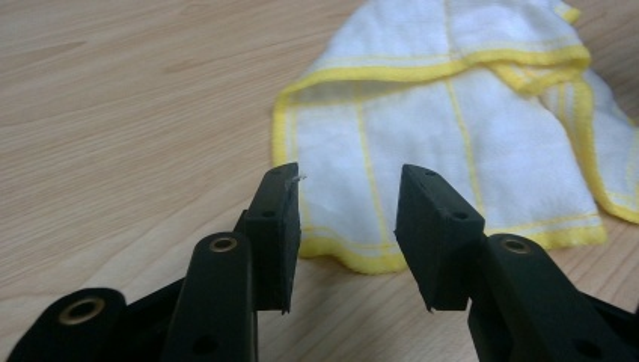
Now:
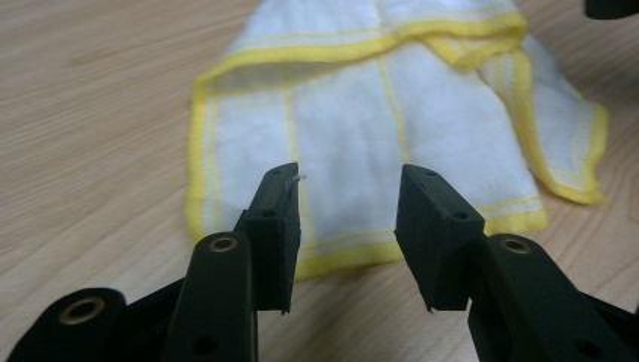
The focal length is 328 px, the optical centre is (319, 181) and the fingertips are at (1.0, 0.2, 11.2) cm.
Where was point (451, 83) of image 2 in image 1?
[515, 107]
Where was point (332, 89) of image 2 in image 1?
[402, 106]
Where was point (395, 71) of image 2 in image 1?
[463, 93]
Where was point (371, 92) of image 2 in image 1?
[440, 111]
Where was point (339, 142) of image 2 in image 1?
[409, 154]
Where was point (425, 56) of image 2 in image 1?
[492, 81]
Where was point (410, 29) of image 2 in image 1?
[478, 56]
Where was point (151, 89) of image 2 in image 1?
[235, 97]
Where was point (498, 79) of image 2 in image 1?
[559, 105]
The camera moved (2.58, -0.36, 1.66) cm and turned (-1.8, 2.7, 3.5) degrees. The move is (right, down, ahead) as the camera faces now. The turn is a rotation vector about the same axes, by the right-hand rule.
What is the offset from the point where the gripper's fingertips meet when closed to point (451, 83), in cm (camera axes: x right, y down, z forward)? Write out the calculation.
Same point in image 1: (515, 107)
Lens distortion: small
Corrected for the turn = (515, 107) rotated by (1.8, -2.7, -3.5) degrees = (491, 87)
Disparity in x = 491 - 451 = 40 px
Pixels from centre = 491 - 319 = 172 px
Depth = (focal length * move right - pixels from centre * move ahead) / disparity = (328 * 2.58 - 172 * 1.66) / 40 = (846.24 - 285.52) / 40 = 560.72 / 40 = 14.0 cm
Right of the camera = (x - centre x) * depth / focal length = (451 - 319) * 14.0 / 328 = 5.6 cm
Down from the camera = (y - centre y) * depth / focal length = (83 - 181) * 14.0 / 328 = -4.2 cm
Offset = (right, down, depth) - fingertips = (5.6, -4.2, 14.0) - (1.0, 0.2, 11.2) = (4.6, -4.4, 2.8) cm
Between the fingers? no
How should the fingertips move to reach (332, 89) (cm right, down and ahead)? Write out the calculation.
Same point in image 1: (402, 106)
Lens distortion: small
Corrected for the turn = (402, 106) rotated by (1.8, -2.7, -3.5) degrees = (381, 91)
Disparity in x = 381 - 332 = 49 px
Pixels from centre = 381 - 319 = 62 px
Depth = (focal length * move right - pixels from centre * move ahead) / disparity = (328 * 2.58 - 62 * 1.66) / 49 = (846.24 - 102.92) / 49 = 743.32 / 49 = 15.2 cm
Right of the camera = (x - centre x) * depth / focal length = (332 - 319) * 15.2 / 328 = 0.6 cm
Down from the camera = (y - centre y) * depth / focal length = (89 - 181) * 15.2 / 328 = -4.3 cm
Offset = (right, down, depth) - fingertips = (0.6, -4.3, 15.2) - (1.0, 0.2, 11.2) = (-0.4, -4.5, 4.0) cm
Between the fingers? no
